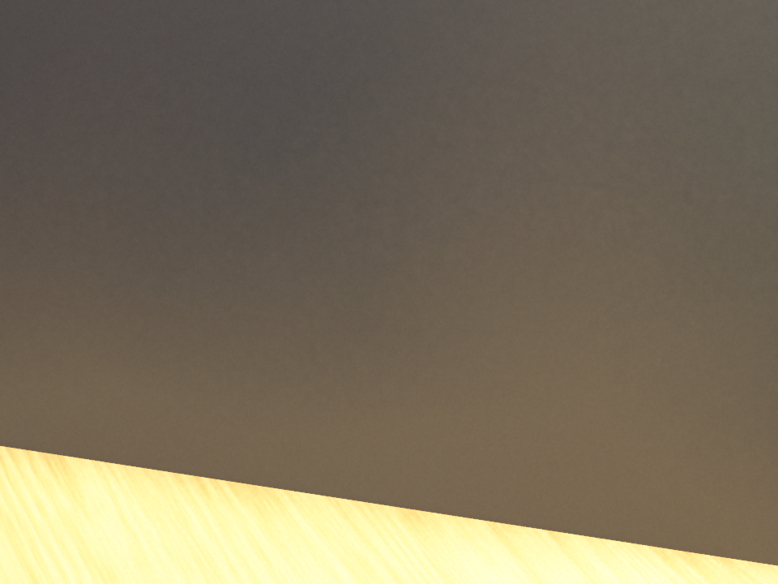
Do you think point (596, 520) or point (331, 11) is closer to the camera? Reply in plain English. Point (331, 11) is nearer the lens.
Can you estimate how far point (121, 24) is from point (331, 11)? Reply in plain English. About 53 millimetres, straight-line.
which is nearer, point (285, 220) or point (389, 504)
Reply in plain English. Closer: point (285, 220)
For this image, determine the depth of point (498, 161). Reply in plain English. Maybe 271 millimetres.
Is point (628, 227) more distant from the camera than 100 millimetres? yes
What's the depth of point (121, 24) in this frame? Reply in plain English. It's roughly 270 millimetres from the lens.
Length of the straight line joining point (596, 520) and point (285, 220)? Reply in plain English. My estimate is 130 millimetres.
